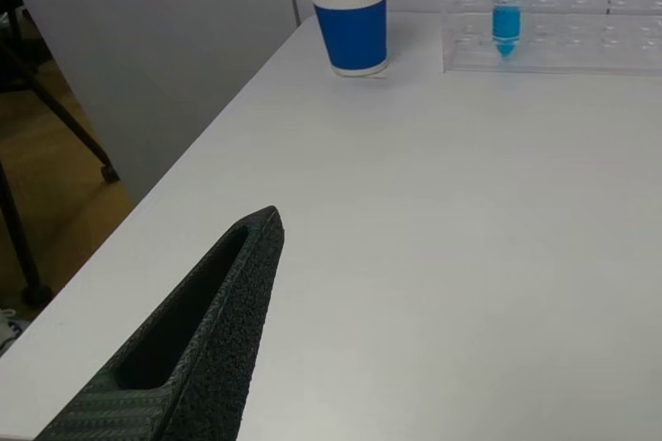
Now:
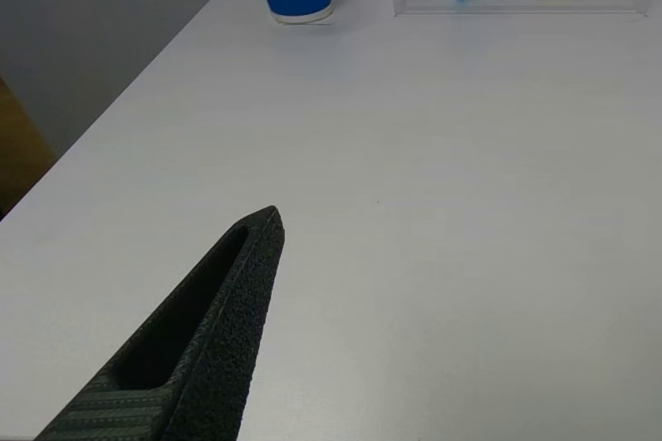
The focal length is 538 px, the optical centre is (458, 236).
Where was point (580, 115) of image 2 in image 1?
[609, 173]
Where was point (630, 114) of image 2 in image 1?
[657, 175]
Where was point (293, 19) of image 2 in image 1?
[351, 72]
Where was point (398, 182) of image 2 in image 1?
[436, 229]
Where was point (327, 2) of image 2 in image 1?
[383, 57]
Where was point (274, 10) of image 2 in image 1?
[334, 63]
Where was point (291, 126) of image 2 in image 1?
[344, 173]
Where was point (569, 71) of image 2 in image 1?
[601, 130]
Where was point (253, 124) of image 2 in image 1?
[310, 169]
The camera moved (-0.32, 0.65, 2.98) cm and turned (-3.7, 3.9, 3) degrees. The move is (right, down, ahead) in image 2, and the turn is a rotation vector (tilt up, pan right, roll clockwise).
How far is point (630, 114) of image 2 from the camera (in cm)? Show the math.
Same point in image 1: (657, 175)
Lens distortion: small
Without the rotation = (657, 175) rotated by (3.7, -3.9, -3) degrees = (614, 132)
Shift in y = 132 - 114 = 18 px
Pixels from centre = 132 - 236 = -104 px
Depth = (focal length * move down - pixels from centre * move ahead) / shift = (538 * 0.65 - (-104) * 2.98) / 18 = (349.7 - (-309.92)) / 18 = 659.62 / 18 = 36.6 cm
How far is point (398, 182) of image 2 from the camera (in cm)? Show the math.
Same point in image 1: (436, 229)
Lens distortion: small
Without the rotation = (436, 229) rotated by (3.7, -3.9, -3) degrees = (398, 196)
Shift in y = 196 - 182 = 14 px
Pixels from centre = 196 - 236 = -40 px
Depth = (focal length * move down - pixels from centre * move ahead) / shift = (538 * 0.65 - (-40) * 2.98) / 14 = (349.7 - (-119.2)) / 14 = 468.9 / 14 = 33.5 cm
